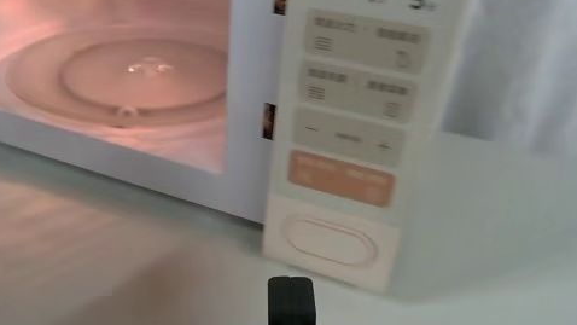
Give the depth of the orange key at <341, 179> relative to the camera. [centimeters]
26.4 centimeters
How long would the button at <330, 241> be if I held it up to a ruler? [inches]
2.3 inches
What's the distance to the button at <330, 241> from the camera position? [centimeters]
28.7 centimeters
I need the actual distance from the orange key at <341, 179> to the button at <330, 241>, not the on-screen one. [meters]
0.046 meters
